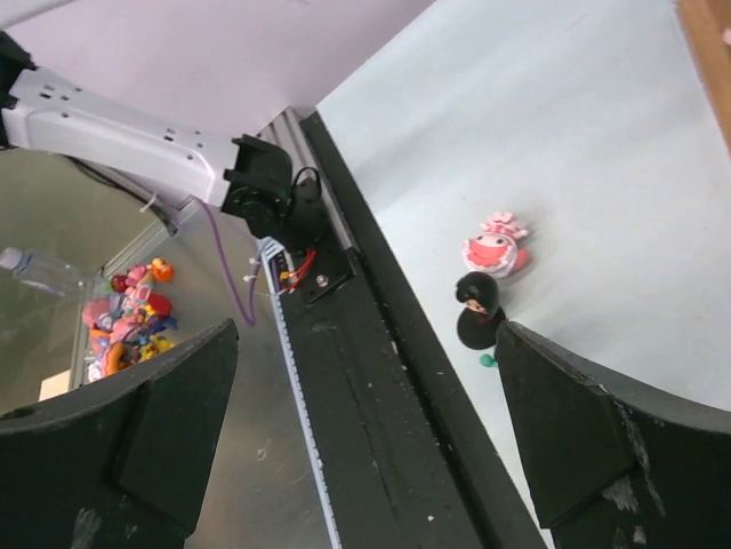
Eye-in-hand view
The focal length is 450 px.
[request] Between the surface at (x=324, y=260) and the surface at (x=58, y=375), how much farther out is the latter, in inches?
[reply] 28.4 inches
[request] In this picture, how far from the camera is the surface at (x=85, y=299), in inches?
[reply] 31.2 inches
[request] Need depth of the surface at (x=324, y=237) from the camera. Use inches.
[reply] 21.9 inches
